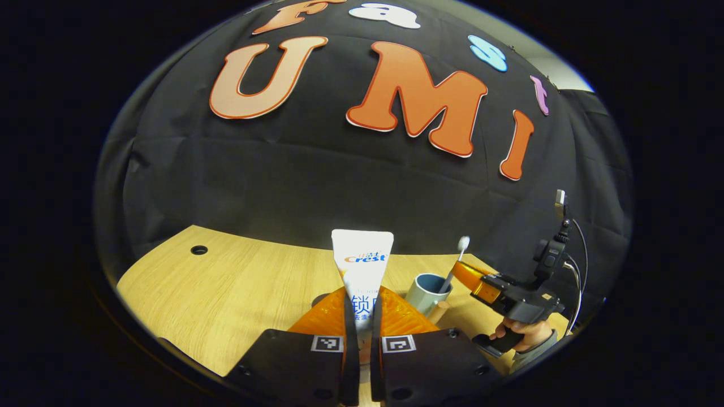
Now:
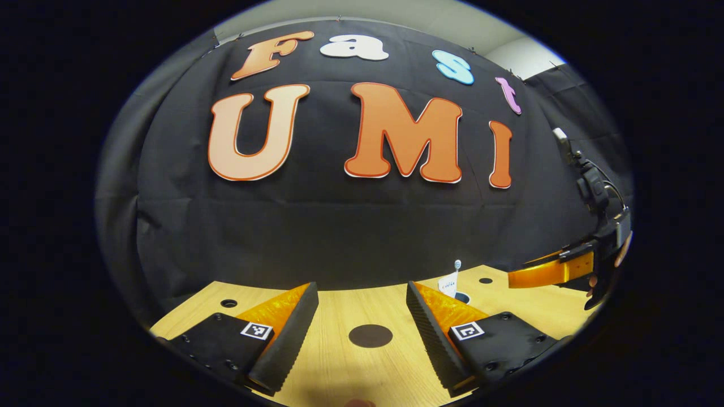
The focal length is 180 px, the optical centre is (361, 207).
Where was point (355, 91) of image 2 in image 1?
[375, 47]
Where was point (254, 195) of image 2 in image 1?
[246, 134]
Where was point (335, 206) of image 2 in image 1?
[329, 156]
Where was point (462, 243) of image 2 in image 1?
[457, 224]
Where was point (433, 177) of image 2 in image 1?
[442, 144]
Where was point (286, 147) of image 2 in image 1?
[288, 89]
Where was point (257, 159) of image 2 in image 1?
[256, 99]
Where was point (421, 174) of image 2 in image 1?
[429, 138]
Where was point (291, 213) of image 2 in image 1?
[280, 157]
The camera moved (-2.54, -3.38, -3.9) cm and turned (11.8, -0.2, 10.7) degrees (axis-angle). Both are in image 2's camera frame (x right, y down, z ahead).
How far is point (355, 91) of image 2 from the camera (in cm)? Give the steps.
Match in image 1: (375, 47)
Lens distortion: too large to triangulate
Estimated depth ~ 40.7 cm
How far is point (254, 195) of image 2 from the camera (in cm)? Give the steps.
Match in image 1: (246, 134)
Lens distortion: too large to triangulate
Estimated depth ~ 42.2 cm
